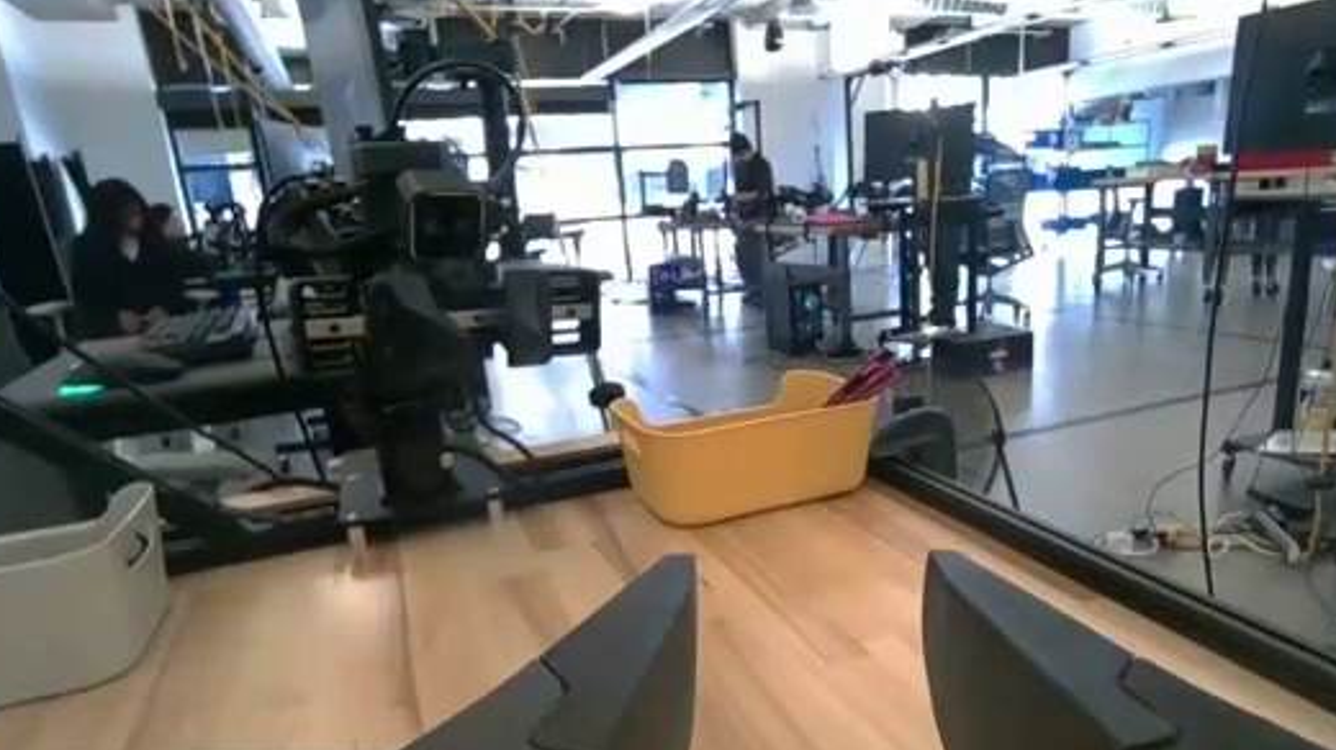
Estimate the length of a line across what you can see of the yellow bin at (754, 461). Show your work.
Actual span ≈ 19.5 cm
Edge pixels: (629, 467), (872, 426)
Span in pixels = √((872 - 629)² + (467 - 426)²) = 246 px
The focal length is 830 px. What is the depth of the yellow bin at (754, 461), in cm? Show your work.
Depth = focal length × actual span / span in pixels = 830 × 19.5 / 246 = 65.8 cm
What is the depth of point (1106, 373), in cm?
430.1
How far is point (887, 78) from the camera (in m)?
5.119
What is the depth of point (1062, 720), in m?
0.070
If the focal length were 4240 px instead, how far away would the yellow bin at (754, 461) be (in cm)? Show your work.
Depth = focal length × actual span / span in pixels = 4240 × 19.5 / 246 = 336.1 cm
